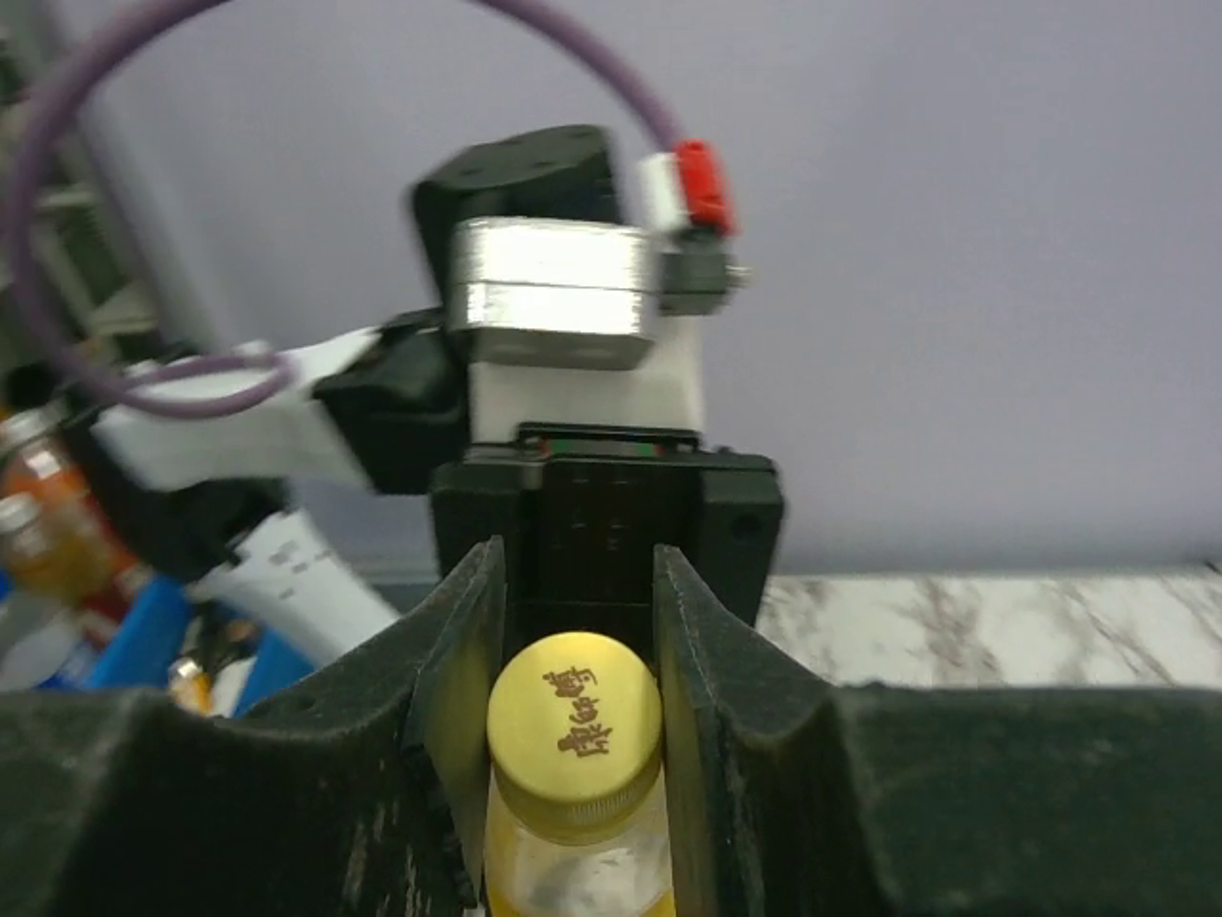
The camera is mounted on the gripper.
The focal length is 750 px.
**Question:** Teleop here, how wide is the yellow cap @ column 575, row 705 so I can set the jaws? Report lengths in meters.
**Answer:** 0.025 m

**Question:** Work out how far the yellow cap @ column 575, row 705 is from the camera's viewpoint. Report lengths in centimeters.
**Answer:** 11.1 cm

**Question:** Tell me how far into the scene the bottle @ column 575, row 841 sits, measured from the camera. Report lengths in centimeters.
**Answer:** 11.1 cm

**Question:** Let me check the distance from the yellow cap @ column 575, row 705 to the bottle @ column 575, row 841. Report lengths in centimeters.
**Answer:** 2.0 cm

